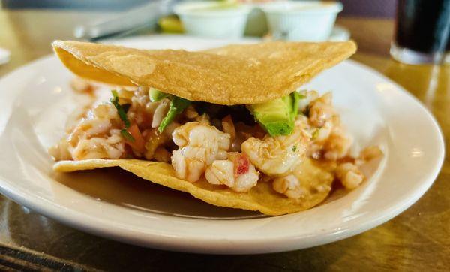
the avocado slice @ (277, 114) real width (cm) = 1.9
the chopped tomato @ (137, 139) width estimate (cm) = 0.8
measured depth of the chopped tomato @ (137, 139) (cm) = 30.1
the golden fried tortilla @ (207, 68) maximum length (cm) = 12.9
